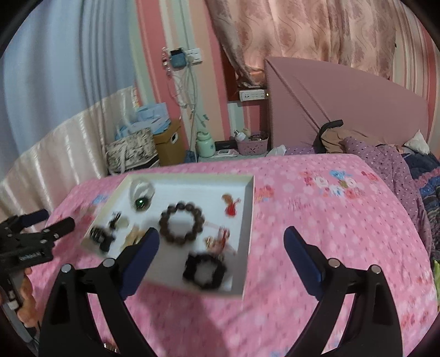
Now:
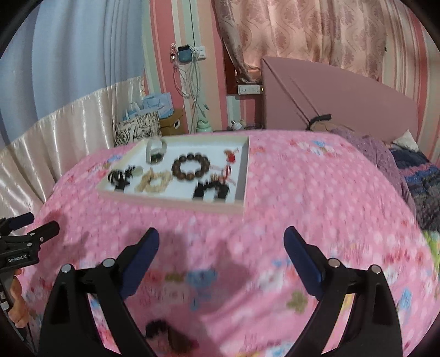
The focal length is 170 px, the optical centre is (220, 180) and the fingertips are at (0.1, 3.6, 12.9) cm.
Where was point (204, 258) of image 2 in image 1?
[197, 347]
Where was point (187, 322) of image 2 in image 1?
out of view
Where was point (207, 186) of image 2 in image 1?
[200, 258]
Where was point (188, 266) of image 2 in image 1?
[181, 353]
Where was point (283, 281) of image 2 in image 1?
out of view
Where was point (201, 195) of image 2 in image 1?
[192, 274]
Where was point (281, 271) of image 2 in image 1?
out of view
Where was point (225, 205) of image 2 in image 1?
[221, 291]
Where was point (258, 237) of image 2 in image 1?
[258, 328]
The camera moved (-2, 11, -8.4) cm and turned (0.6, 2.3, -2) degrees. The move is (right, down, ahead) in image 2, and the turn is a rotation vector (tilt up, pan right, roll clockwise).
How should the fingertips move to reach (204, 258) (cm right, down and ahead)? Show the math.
Match in image 1: (197, 347)
Lens distortion: too large to triangulate
Depth by eye ≈ 21.7 cm
Right of the camera ≈ -2.3 cm
Down from the camera ≈ 10.8 cm
Offset = (right, down, depth) − fingertips = (-2.3, 10.8, 21.7) − (0.1, 3.6, 12.9) = (-2.4, 7.2, 8.8) cm
Is that point where the fingertips would close? no
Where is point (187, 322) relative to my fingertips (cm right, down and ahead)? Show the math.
Match in image 1: out of view, so can't triangulate
Depth by eye ≈ 14.5 cm
Right of the camera ≈ -3.9 cm
Down from the camera ≈ 16.8 cm
Offset = (right, down, depth) − fingertips = (-3.9, 16.8, 14.5) − (0.1, 3.6, 12.9) = (-4.0, 13.2, 1.6) cm
Is that point where the fingertips would close? no
